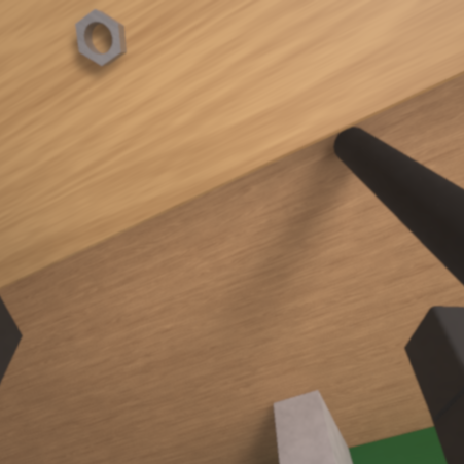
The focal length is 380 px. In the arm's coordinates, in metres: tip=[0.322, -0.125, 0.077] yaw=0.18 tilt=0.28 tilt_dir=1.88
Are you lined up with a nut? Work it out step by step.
Nut: pixel (87, 42)
Where the gripper would land: (226, 183)
Offset right in the picture ≈ -0.066 m
Offset up in the picture ≈ 0.066 m
Picture right, in the arm's axes = (cos(yaw), sin(yaw)) = (cos(0.18), sin(0.18)) = (0.984, 0.179)
Picture up, in the arm's axes = (-sin(yaw), cos(yaw)) = (-0.179, 0.984)
Move = offset right · picture right + offset up · picture up = -0.066 · (0.984, 0.179) + 0.066 · (-0.179, 0.984) = (-0.077, 0.053) m
Target = tip + move = (0.322, -0.125) + (-0.077, 0.053) = (0.245, -0.072) m
Distance to move = √((-0.077)² + 0.053²) = 0.093 m
Lined up (within 0.02 m)? 0.093 ≥ 0.02, so no
